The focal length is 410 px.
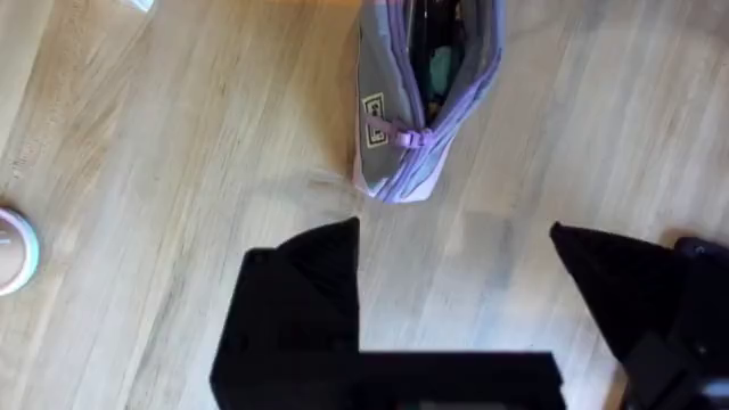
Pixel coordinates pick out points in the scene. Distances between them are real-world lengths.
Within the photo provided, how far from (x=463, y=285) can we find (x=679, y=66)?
28.0cm

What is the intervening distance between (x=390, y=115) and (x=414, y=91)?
26 millimetres

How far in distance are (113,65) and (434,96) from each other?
0.299 meters

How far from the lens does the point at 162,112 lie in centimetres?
38.6

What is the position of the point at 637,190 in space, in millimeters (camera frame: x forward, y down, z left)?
(378, -17, -252)

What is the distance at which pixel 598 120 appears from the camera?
0.378m

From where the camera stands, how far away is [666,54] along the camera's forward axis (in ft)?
1.237

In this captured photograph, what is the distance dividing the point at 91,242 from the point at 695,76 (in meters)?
0.576

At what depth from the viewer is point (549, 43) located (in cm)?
37.9

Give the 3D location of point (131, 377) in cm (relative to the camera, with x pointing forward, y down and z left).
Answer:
(38.6, 15.7, 21.4)

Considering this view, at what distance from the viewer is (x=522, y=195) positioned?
0.380 metres

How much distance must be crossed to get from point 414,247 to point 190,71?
264mm

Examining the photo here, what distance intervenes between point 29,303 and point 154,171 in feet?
0.560

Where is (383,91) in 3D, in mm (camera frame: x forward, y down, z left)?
(310, -88, -16)

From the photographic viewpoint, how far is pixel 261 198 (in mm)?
385

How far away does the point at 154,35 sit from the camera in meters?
0.386

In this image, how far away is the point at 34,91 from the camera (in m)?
0.388

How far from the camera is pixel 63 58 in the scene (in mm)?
387
